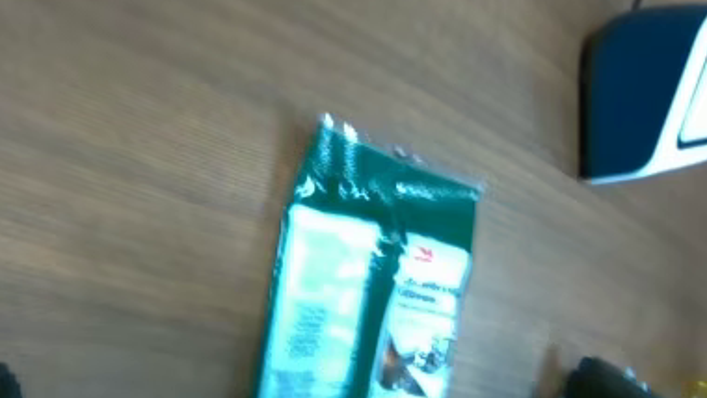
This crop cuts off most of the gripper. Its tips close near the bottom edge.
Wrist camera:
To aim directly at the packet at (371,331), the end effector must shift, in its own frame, down.
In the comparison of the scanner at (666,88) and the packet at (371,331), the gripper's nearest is the packet.
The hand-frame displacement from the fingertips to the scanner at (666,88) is 22.6 cm right, 3.8 cm down and 28.4 cm forward.
